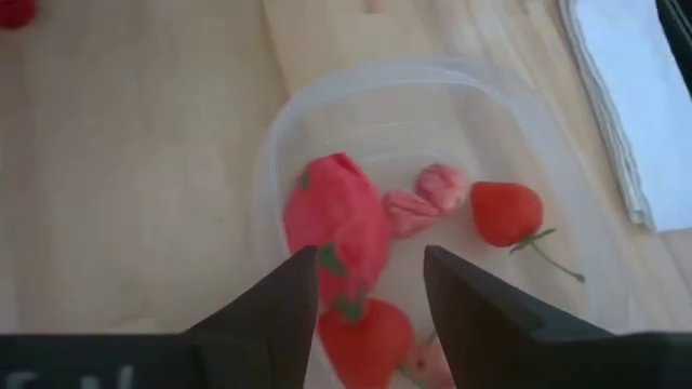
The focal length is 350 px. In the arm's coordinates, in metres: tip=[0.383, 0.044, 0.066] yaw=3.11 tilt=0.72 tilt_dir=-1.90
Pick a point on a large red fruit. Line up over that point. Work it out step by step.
Large red fruit: at (369, 344)
Spot straight below the gripper: (355, 265)
Error right in the image ≈ 0.011 m
Error up in the image ≈ -0.029 m
Image right, in the arm's axes = (cos(yaw), sin(yaw)) = (cos(3.11), sin(3.11)) = (-1.000, 0.032)
Image up, in the arm's axes = (-sin(yaw), cos(yaw)) = (-0.032, -1.000)
Move = error right × image right + error up × image up = 0.011 × (-1.000, 0.032) + (-0.029) × (-0.032, -1.000) = (-0.010, 0.029) m
New position = tip + move = (0.383, 0.044) + (-0.010, 0.029) = (0.373, 0.073) m
Length of the move = √((-0.010)² + 0.029²) = 0.031 m
Lined up before moving (within 0.02 m)? 0.031 ≥ 0.02, so no
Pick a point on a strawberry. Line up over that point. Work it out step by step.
Strawberry: at (505, 203)
Spot straight below the gripper: (355, 265)
Error right in the image ≈ 0.093 m
Error up in the image ≈ 0.040 m
Image right, in the arm's axes = (cos(yaw), sin(yaw)) = (cos(3.11), sin(3.11)) = (-1.000, 0.032)
Image up, in the arm's axes = (-sin(yaw), cos(yaw)) = (-0.032, -1.000)
Move = error right × image right + error up × image up = 0.093 × (-1.000, 0.032) + 0.040 × (-0.032, -1.000) = (-0.094, -0.037) m
New position = tip + move = (0.383, 0.044) + (-0.094, -0.037) = (0.289, 0.007) m
Length of the move = √((-0.094)² + (-0.037)²) = 0.101 m
Lined up before moving (within 0.02 m)? 0.101 ≥ 0.02, so no
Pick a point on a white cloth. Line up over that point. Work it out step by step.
White cloth: at (628, 65)
Spot straight below the gripper: (355, 265)
Error right in the image ≈ 0.267 m
Error up in the image ≈ 0.191 m
Image right, in the arm's axes = (cos(yaw), sin(yaw)) = (cos(3.11), sin(3.11)) = (-1.000, 0.032)
Image up, in the arm's axes = (-sin(yaw), cos(yaw)) = (-0.032, -1.000)
Move = error right × image right + error up × image up = 0.267 × (-1.000, 0.032) + 0.191 × (-0.032, -1.000) = (-0.273, -0.182) m
New position = tip + move = (0.383, 0.044) + (-0.273, -0.182) = (0.110, -0.138) m
Length of the move = √((-0.273)² + (-0.182)²) = 0.328 m
Lined up before moving (within 0.02 m)? 0.328 ≥ 0.02, so no
